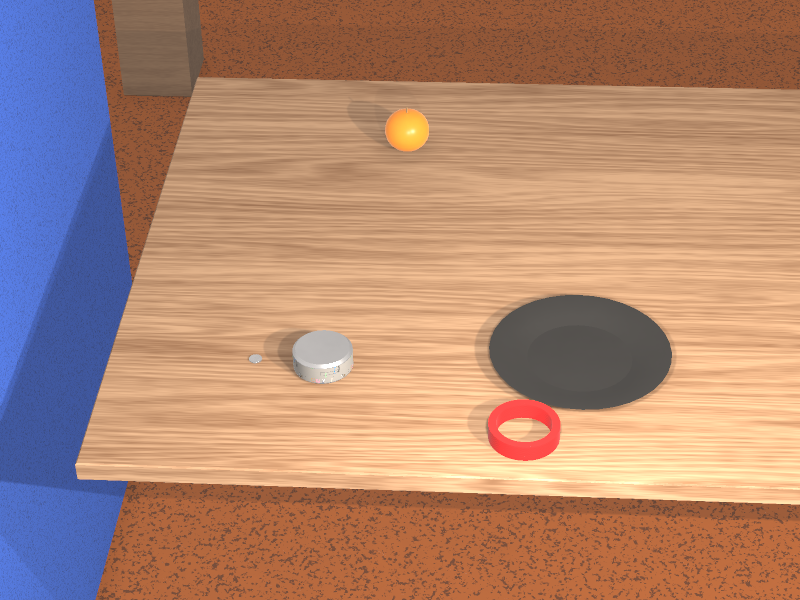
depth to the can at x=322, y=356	2.41 meters
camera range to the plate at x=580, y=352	2.45 meters
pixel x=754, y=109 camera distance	2.98 meters
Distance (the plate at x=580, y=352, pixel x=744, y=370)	0.23 meters
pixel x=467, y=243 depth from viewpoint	2.68 meters
